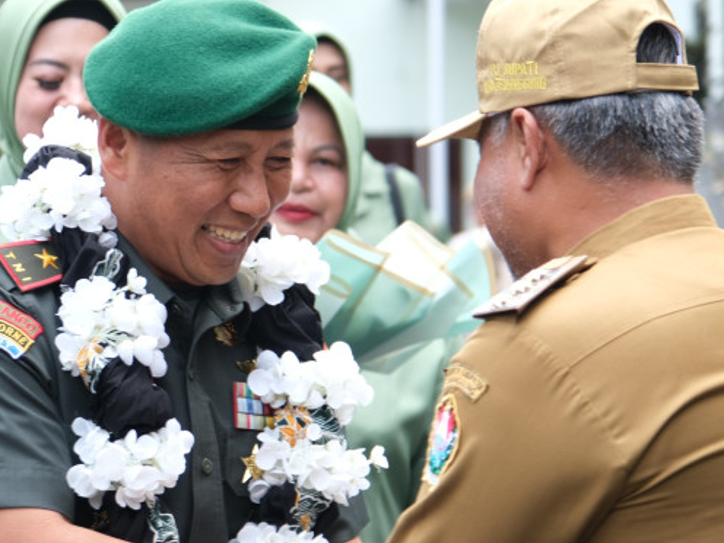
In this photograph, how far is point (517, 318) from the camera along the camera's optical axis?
2184 mm

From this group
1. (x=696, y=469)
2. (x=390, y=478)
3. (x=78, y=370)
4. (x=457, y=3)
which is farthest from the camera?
(x=457, y=3)

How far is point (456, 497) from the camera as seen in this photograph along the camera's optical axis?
7.01 feet

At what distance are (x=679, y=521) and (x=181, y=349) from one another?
3.21 feet

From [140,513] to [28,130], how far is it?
152cm

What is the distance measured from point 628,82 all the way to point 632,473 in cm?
58

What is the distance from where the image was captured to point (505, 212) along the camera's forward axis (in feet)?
8.04

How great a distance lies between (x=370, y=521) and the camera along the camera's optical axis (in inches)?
131

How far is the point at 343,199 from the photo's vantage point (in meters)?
4.66

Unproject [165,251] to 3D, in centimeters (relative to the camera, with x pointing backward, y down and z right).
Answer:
(-273, -3, -33)

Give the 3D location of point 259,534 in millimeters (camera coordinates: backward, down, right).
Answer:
(-2726, 441, -172)

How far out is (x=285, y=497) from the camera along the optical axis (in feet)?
9.11

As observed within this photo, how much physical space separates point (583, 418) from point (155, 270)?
95 cm

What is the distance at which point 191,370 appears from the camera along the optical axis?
2732 millimetres

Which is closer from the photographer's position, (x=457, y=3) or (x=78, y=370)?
(x=78, y=370)

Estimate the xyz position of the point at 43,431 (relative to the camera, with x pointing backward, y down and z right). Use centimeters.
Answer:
(-247, 24, -49)

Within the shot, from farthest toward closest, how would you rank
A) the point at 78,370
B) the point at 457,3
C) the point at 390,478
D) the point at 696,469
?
the point at 457,3 → the point at 390,478 → the point at 78,370 → the point at 696,469

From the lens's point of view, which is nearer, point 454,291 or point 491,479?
point 491,479

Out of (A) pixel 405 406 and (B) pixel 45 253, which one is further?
(A) pixel 405 406

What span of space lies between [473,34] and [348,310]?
16172 millimetres

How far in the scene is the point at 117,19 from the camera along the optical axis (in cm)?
395

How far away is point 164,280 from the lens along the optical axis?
2.79 m

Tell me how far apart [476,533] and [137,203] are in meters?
0.90
